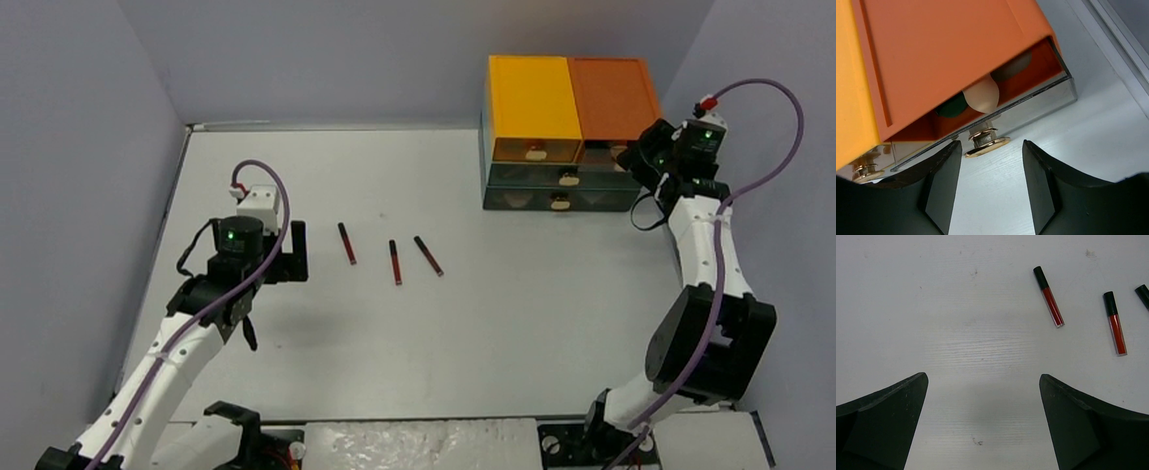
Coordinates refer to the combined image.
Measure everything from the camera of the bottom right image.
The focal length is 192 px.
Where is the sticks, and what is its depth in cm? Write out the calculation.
Position in the image: (1049, 296)
Opposite edges: (1036, 266), (1060, 326)
Span in pixels = √((1060 - 1036)² + (326 - 266)²) = 65 px
Physical span ≈ 10.2 cm
Depth = focal length × physical span / span in pixels = 192 × 10.2 / 65 = 30.1 cm
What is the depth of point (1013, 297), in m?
0.310
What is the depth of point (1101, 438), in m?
0.068
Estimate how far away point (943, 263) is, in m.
0.317
